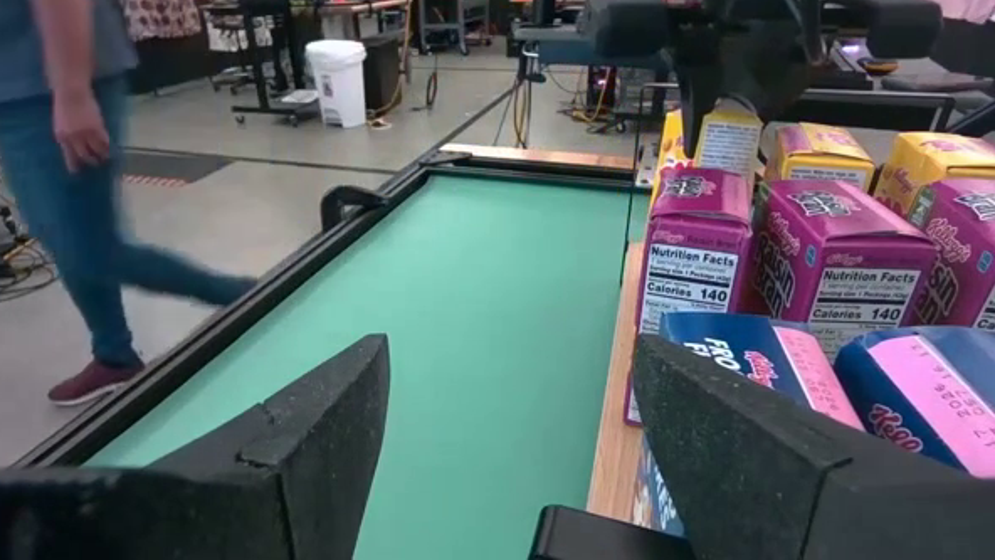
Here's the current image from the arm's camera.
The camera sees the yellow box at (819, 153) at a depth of 28 centimeters.
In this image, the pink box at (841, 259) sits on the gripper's right.
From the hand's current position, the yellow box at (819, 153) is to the right.
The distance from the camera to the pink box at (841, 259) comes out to 21 centimeters.
